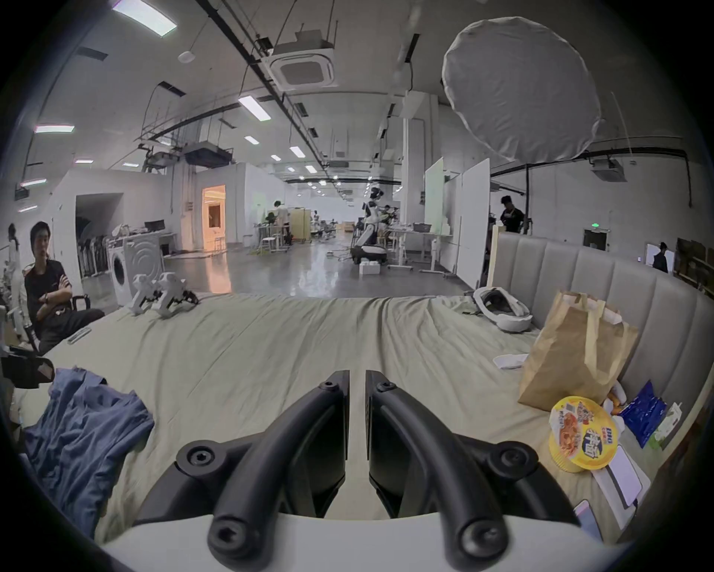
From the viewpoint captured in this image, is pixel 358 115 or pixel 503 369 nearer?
pixel 503 369

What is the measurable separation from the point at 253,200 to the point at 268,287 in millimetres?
4843

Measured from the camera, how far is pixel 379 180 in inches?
252.28

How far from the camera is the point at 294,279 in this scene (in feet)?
10.585

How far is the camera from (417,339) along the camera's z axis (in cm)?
62.0

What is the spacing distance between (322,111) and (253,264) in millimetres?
5092

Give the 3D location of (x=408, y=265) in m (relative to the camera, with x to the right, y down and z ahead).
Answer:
(1.039, -0.430, 4.179)

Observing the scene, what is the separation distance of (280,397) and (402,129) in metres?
7.194

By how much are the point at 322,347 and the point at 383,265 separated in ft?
11.451

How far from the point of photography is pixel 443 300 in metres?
0.936

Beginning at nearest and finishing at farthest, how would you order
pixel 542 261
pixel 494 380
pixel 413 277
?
pixel 494 380, pixel 542 261, pixel 413 277

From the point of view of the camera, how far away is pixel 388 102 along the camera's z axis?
4474mm

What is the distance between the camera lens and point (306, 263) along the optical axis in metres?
4.313

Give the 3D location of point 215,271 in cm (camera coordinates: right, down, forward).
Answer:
(-286.9, -31.1, 367.5)

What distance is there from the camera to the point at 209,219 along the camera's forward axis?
19.373 ft

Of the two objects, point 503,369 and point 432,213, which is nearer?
point 503,369

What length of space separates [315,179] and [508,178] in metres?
7.502

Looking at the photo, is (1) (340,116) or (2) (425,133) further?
(1) (340,116)

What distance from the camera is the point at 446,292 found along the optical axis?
271.1cm

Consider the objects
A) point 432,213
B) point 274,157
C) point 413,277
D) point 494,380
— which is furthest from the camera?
point 274,157

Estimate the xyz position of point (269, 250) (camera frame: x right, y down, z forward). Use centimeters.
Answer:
(-239.7, -99.6, 540.4)

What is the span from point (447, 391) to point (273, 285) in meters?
2.945

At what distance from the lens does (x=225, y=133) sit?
4.666 meters
